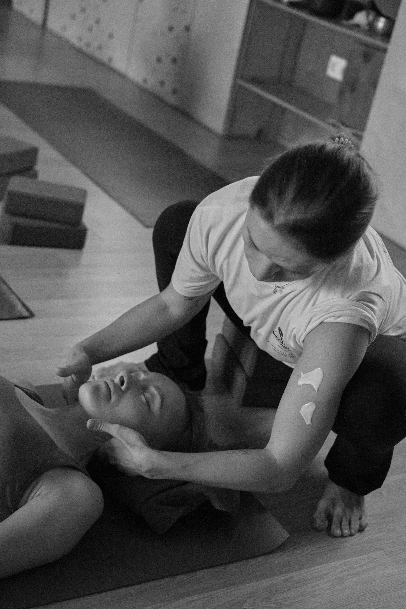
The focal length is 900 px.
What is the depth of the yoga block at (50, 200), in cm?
270.1
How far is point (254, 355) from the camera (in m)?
2.072
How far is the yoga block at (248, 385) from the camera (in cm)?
211.9
